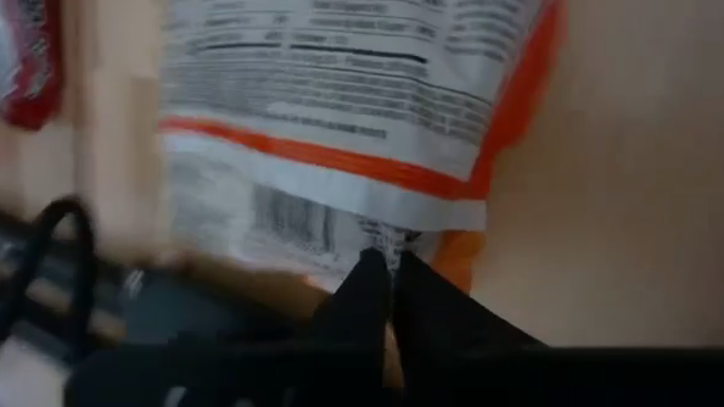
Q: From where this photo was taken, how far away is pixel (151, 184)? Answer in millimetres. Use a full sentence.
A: In camera coordinates, pixel (151, 184) has a depth of 194 millimetres.
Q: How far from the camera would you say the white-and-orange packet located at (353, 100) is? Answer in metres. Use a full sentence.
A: The distance between the lens and the white-and-orange packet located at (353, 100) is 0.097 metres.
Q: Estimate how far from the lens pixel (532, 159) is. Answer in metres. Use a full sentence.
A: In camera coordinates, pixel (532, 159) has a depth of 0.131 metres.
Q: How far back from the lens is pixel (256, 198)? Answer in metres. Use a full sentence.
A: Pixel (256, 198) has a depth from the camera of 0.119 metres.
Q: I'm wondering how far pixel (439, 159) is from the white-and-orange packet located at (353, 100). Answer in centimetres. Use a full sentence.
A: The distance separating the white-and-orange packet located at (353, 100) and pixel (439, 159) is roughly 2.6 centimetres.
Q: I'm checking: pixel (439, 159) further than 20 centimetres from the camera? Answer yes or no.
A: no
